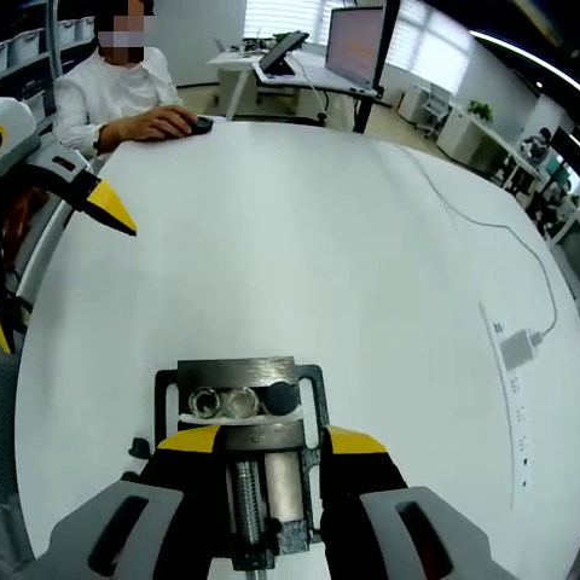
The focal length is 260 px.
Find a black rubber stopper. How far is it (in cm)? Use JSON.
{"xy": [280, 398], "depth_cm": 13.5}
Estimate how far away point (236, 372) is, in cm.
16.0
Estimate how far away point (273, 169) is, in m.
0.344
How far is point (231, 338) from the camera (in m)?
0.217
